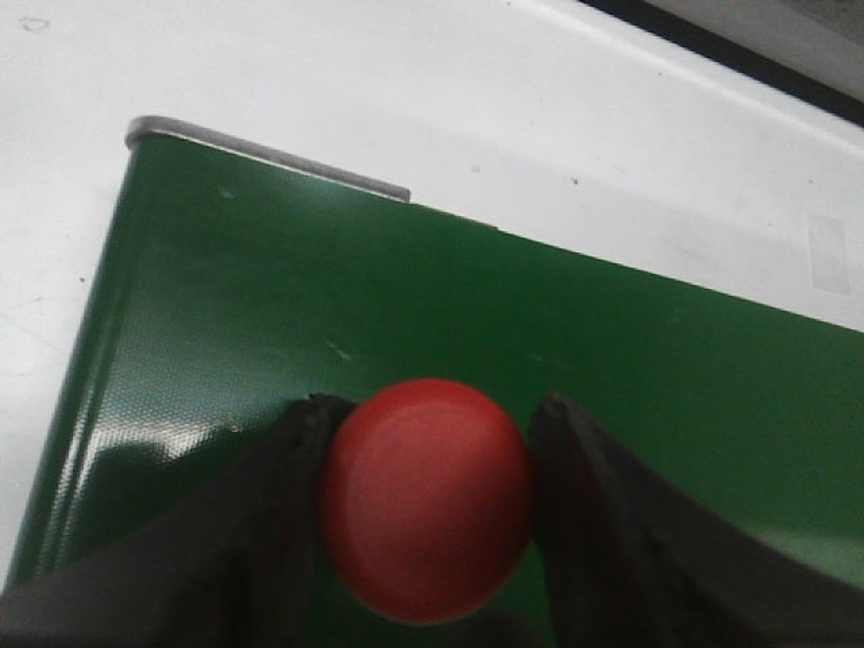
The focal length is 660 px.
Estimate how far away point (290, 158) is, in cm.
19.3
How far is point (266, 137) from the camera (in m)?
0.266
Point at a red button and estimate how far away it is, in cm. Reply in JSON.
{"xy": [427, 492], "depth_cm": 10.8}
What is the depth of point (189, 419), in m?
0.166
